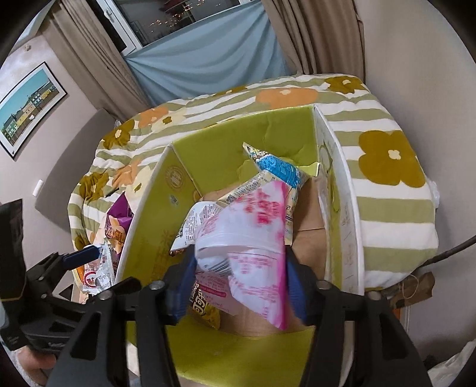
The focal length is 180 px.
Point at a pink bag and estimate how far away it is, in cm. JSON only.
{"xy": [240, 243], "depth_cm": 10.1}
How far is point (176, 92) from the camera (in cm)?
134.5
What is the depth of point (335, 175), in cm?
17.6
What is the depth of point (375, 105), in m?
0.553
